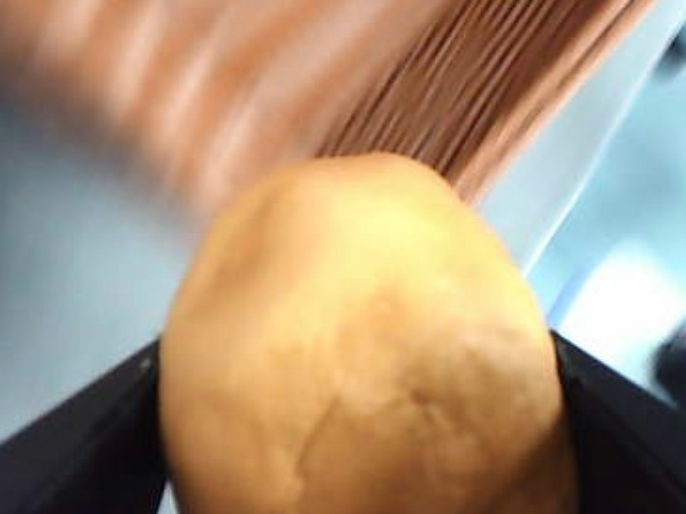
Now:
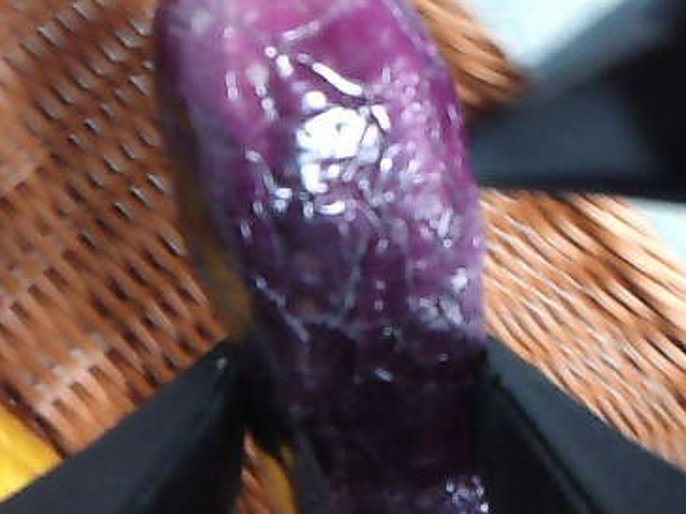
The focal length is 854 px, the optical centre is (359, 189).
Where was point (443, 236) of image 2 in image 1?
moved
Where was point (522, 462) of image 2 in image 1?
on the gripper
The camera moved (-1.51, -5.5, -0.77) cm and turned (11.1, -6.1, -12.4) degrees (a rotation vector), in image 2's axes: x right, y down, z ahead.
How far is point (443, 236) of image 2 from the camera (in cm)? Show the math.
Match in image 1: it moved, so can't triangulate
Depth: about 10.8 cm
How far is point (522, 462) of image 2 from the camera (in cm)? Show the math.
Match in image 1: it moves with the camera, so can't triangulate
Depth: about 10.1 cm
